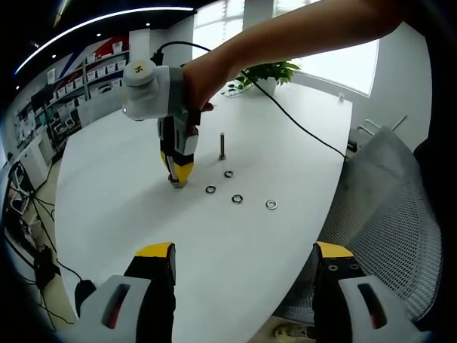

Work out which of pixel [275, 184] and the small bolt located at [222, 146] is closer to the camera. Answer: Pixel [275, 184].
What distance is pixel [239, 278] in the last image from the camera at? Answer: 0.163 meters.
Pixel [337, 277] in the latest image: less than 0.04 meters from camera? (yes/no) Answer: No.
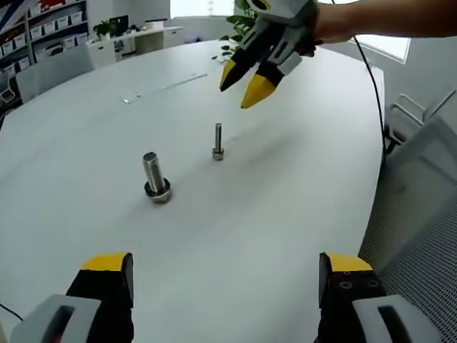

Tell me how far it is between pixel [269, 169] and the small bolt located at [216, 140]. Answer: 0.091 meters.
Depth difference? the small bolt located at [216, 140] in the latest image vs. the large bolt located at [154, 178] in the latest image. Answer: 0.075 meters.
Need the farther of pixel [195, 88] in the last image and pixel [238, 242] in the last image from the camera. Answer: Pixel [195, 88] in the last image.
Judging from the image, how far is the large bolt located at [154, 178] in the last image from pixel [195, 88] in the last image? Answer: 0.390 meters.
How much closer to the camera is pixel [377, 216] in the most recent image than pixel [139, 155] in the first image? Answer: 0.110 meters.
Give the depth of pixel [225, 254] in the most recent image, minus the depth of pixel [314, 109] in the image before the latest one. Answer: -0.542 meters.
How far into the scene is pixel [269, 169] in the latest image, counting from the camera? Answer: 0.314 meters.
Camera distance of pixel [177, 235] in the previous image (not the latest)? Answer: 0.211 meters.
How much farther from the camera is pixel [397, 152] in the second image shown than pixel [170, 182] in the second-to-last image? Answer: 0.068 meters.
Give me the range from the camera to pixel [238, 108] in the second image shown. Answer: 0.460 meters.
